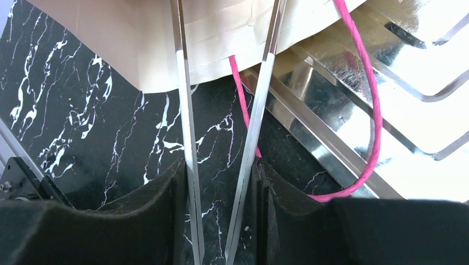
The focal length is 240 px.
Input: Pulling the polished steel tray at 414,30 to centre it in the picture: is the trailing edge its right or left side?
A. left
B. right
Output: B.
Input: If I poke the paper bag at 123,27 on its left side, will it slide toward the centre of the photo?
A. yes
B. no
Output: A.
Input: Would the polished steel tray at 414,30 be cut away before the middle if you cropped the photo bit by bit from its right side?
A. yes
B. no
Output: A.
